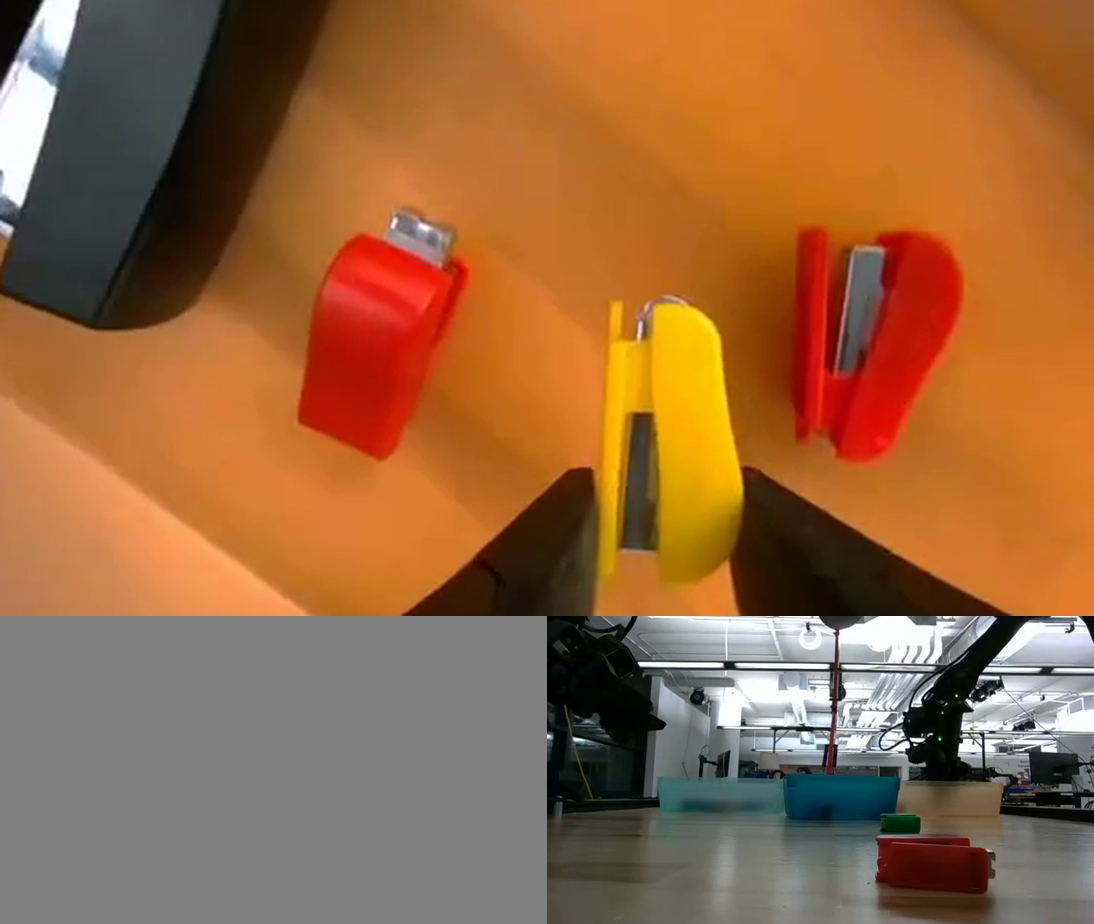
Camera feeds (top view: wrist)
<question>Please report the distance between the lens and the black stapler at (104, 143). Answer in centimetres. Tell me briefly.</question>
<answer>The camera is 10.1 cm from the black stapler at (104, 143).</answer>
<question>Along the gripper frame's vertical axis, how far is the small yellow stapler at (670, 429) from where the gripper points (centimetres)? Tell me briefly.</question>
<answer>Just 1.5 cm up.</answer>
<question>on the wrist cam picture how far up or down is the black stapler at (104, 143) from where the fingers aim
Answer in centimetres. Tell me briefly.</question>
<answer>5.3 cm up in the wrist view.</answer>
